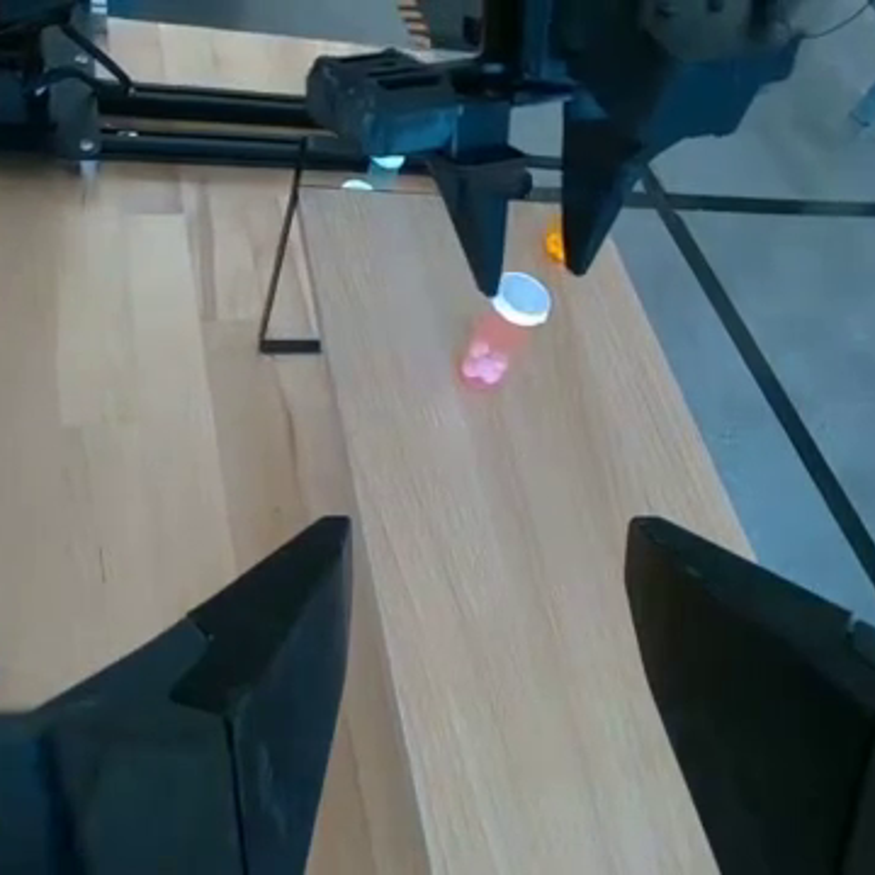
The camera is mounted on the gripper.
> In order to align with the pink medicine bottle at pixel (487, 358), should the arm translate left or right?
right
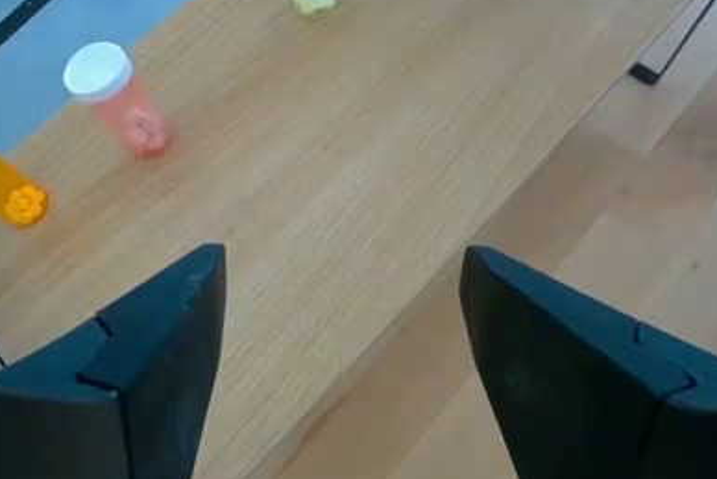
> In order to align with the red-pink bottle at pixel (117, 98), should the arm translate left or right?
left
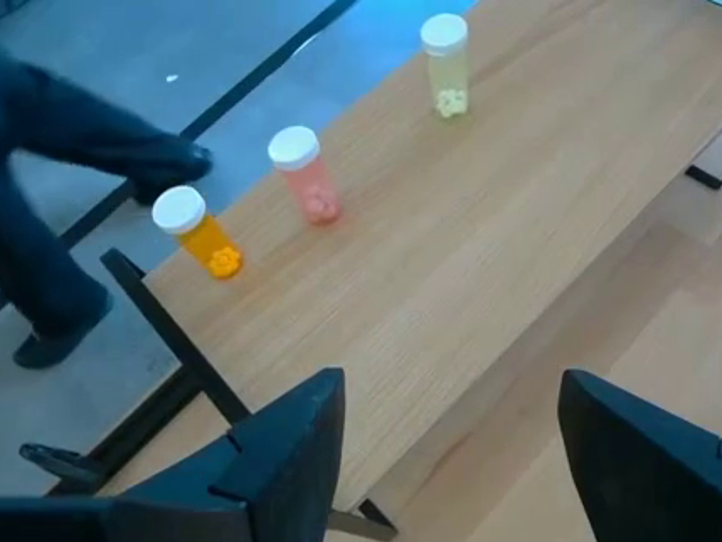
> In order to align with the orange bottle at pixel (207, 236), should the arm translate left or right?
left
